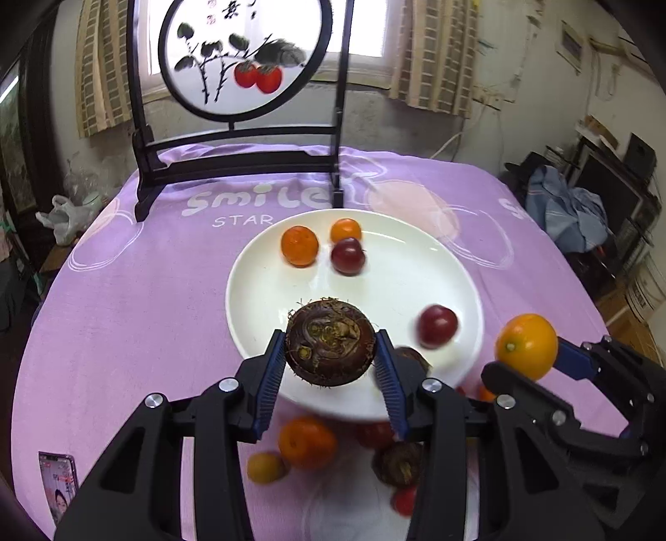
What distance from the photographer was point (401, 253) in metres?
0.311

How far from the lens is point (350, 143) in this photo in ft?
3.212

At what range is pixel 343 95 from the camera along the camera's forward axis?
31.8cm

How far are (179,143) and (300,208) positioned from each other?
9.50 inches

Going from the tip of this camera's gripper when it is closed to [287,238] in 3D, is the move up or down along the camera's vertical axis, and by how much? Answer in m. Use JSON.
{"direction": "up", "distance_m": 0.073}

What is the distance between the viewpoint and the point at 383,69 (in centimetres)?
74.7

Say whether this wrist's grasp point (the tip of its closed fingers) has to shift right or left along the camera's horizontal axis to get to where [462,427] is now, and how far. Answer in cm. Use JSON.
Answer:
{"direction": "right", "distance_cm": 3.8}

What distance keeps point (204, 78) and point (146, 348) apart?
389 mm

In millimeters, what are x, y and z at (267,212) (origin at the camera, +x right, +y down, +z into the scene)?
(-88, -88, 351)

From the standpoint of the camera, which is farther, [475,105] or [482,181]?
[475,105]

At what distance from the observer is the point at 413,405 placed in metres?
0.070

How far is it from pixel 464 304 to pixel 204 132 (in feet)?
1.467

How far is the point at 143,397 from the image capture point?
168 mm

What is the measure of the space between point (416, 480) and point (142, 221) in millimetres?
492

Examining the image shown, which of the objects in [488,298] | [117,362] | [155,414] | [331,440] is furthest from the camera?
[488,298]

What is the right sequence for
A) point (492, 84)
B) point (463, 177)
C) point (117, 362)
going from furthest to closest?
point (492, 84) > point (463, 177) > point (117, 362)

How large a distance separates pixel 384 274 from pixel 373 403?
0.498 ft

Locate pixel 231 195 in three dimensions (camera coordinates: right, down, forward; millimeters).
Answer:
(-160, -128, 383)

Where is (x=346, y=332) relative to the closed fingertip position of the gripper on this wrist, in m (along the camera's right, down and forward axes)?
(0.008, -0.010, -0.024)

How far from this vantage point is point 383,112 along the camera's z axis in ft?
2.876

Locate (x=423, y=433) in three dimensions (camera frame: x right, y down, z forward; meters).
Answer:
(0.028, 0.048, 0.063)

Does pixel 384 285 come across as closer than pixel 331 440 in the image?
No

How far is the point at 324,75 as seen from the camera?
0.750m

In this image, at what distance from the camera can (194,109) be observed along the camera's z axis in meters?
0.317

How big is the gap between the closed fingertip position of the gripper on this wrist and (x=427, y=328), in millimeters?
118

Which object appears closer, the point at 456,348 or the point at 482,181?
the point at 456,348

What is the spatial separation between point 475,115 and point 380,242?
3.428ft
